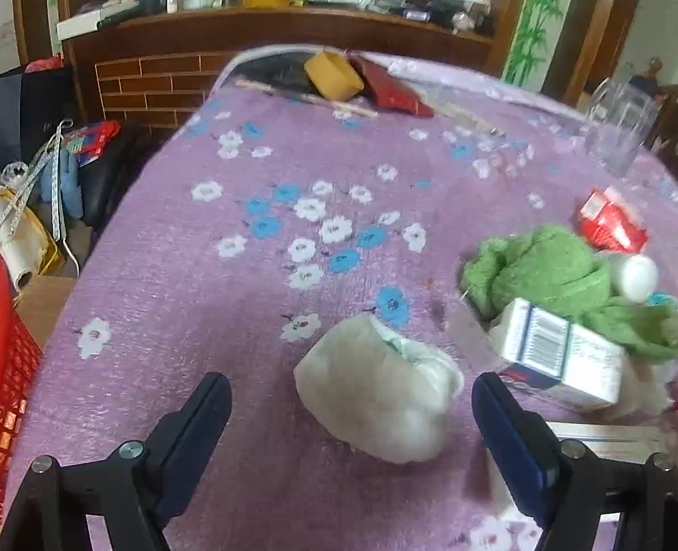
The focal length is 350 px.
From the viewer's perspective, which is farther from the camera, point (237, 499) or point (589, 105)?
point (589, 105)

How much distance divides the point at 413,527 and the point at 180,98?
986 millimetres

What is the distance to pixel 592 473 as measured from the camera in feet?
0.178

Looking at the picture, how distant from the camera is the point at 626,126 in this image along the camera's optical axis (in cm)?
37.6

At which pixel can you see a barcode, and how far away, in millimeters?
(554, 363), 144 millimeters

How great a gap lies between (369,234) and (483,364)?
0.116 meters

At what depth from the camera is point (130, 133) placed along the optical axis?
76.0 centimetres

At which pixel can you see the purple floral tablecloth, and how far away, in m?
(240, 288), 0.197 m

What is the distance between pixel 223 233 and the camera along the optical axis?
8.87 inches

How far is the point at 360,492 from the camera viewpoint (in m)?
0.130

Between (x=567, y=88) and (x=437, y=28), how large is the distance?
43.1 cm

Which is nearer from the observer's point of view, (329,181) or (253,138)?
(329,181)

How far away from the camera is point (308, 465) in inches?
5.37

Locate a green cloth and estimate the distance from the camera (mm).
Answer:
(548, 271), 161 mm

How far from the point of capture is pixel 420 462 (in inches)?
5.55

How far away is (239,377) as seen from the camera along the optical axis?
0.161 m

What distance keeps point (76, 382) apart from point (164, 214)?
13.4 centimetres

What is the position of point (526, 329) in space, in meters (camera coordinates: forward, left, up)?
(0.153, -0.092, -0.026)

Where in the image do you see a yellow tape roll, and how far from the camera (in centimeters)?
(333, 75), 36.5 centimeters

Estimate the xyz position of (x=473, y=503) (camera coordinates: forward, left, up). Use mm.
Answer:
(128, -61, -105)

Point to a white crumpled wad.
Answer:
(378, 397)

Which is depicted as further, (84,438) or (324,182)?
(324,182)
